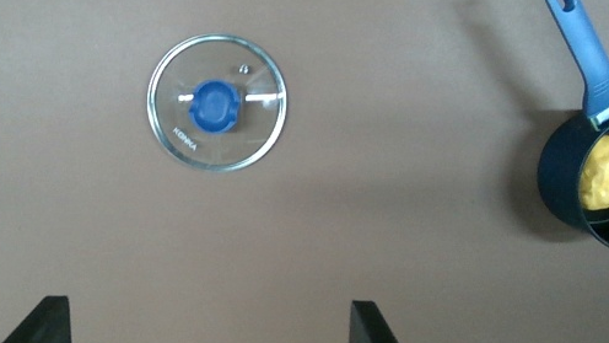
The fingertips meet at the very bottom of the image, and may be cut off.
The fingertips would draw level with the lid at pixel x=219, y=102 after a forward move of 390 millimeters.
In the gripper's frame, the lid at pixel x=219, y=102 sits relative to its pointing line, up or down, at 80 millimeters up.
